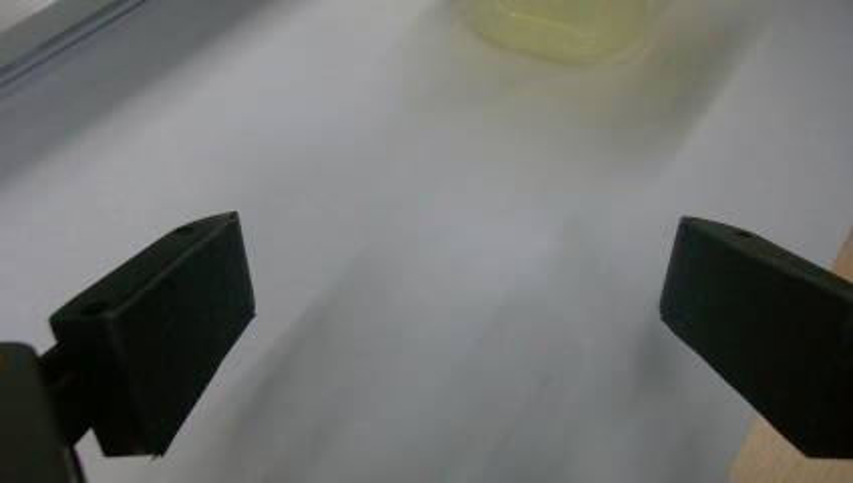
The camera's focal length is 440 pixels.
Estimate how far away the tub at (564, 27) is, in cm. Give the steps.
Physical span ~ 6.5 cm
Edges: (477, 33), (648, 33)
Span in pixels = 648 - 477 = 171 px
Distance = focal length * physical span / span in pixels = 440 * 6.5 / 171 = 16.7 cm
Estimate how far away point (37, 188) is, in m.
0.137
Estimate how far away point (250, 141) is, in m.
0.144
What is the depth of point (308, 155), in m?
0.142
